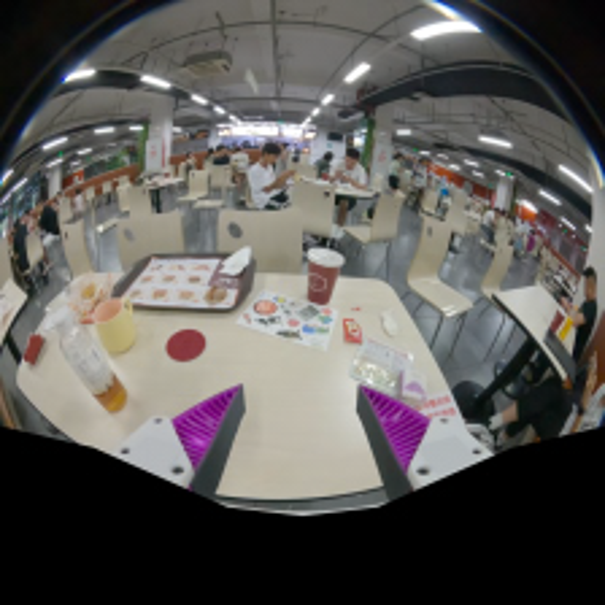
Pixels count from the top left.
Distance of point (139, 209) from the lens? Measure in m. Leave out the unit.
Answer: 1.791
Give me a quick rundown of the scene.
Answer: A gripper with purple ribbed fingers is over a pale table in a large, busy food court or cafeteria. The table holds a tray, cups, a bottle, a sheet of stickers and some small items. Behind it are rows of light-coloured chairs and people seated at other tables under strip lights.
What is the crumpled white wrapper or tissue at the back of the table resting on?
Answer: the tray
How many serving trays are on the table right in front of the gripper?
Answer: one tray
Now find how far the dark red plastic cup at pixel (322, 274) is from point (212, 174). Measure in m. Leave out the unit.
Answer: 3.783
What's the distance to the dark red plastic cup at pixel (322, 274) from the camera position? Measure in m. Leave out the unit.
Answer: 0.555
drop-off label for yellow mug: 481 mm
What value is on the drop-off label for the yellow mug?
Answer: 481 mm
